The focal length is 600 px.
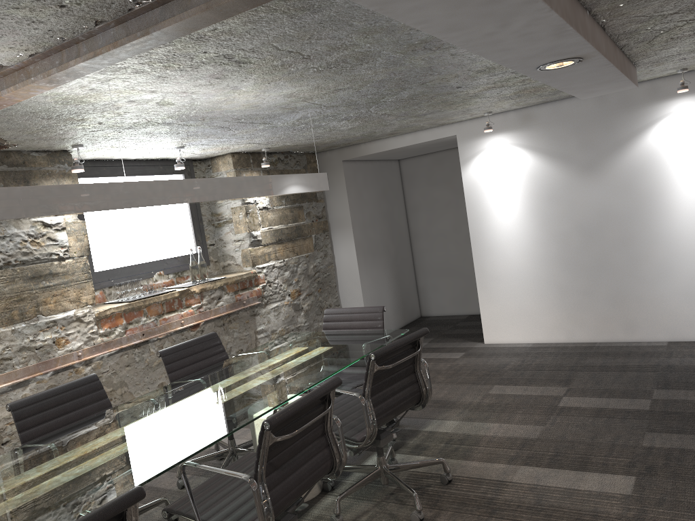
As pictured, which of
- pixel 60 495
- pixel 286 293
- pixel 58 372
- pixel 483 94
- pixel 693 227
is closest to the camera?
pixel 60 495

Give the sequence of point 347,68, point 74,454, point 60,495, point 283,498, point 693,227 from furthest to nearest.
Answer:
point 693,227 → point 347,68 → point 74,454 → point 283,498 → point 60,495

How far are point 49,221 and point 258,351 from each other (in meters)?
1.57

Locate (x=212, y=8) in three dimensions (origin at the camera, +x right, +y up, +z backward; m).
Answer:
(-0.36, 0.67, -1.59)

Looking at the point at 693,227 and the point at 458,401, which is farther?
the point at 693,227

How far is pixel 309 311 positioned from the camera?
609 cm

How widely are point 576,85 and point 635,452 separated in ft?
6.92

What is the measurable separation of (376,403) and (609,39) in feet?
7.03

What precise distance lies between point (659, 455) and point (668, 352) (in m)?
1.91

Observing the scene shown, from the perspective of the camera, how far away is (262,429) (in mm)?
2012

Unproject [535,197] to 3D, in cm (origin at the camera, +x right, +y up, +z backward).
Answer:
(169, 57, -541)

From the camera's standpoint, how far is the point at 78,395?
9.98 feet

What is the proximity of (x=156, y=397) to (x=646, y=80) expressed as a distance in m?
4.36

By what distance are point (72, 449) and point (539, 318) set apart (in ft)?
14.0

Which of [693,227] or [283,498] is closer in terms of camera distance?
[283,498]

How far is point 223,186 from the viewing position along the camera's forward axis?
301cm

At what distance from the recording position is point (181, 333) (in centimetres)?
466

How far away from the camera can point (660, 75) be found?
4653 millimetres

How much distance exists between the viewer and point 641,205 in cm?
498

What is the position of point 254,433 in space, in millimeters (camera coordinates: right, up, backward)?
(-494, -918, -3186)

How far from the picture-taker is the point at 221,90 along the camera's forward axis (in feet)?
9.62

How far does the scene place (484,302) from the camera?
581cm

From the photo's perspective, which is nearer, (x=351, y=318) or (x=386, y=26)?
(x=386, y=26)
